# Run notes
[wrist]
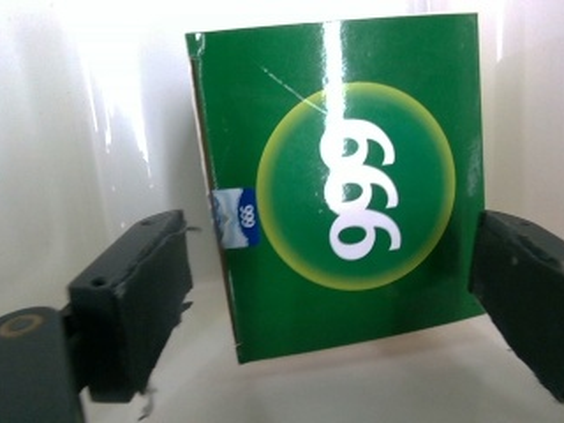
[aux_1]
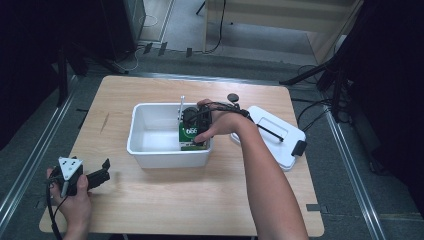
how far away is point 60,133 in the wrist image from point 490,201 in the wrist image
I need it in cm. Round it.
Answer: About 20 cm.
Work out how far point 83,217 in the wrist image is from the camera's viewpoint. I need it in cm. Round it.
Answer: About 17 cm.
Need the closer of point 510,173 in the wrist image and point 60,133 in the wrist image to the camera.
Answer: Point 60,133 in the wrist image.
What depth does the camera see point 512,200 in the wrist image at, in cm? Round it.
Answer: About 19 cm.
